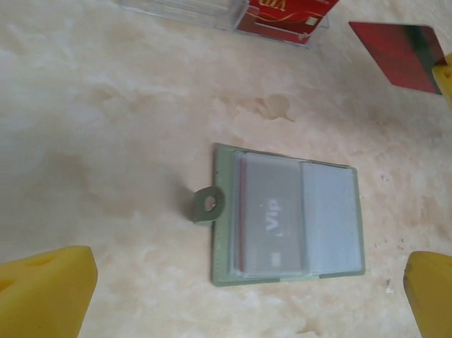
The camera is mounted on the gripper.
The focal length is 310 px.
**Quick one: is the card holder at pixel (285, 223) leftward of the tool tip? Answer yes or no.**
No.

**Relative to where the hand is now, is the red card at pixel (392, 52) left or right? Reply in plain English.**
For alignment with the red card at pixel (392, 52), the direction of travel is right.

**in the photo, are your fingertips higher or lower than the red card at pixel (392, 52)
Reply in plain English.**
In the photo, the fingertips appear lower than the red card at pixel (392, 52).

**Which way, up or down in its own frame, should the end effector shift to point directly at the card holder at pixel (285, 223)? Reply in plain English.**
In the end effector's frame, the vertical direction toward the card holder at pixel (285, 223) is down.

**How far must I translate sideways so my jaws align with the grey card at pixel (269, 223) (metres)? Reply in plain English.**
Lining my fingers up with the grey card at pixel (269, 223) takes a sideways move of 0.015m right.

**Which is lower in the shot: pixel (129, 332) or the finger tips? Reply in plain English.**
In the shot, pixel (129, 332) appears lower than the finger tips.

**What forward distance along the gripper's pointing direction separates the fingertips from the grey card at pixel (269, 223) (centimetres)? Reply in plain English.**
The forward distance from the fingertips along the gripper's axis to the grey card at pixel (269, 223) is 12.7cm.

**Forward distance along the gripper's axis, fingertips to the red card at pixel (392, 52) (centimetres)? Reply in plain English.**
Measured along the approach axis, the fingertips are short of the red card at pixel (392, 52) by 14.1cm.

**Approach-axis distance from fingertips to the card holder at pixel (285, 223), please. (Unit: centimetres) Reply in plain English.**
Moving straight along its axis, the tool tip reaches the level of the card holder at pixel (285, 223) after 13.4cm.

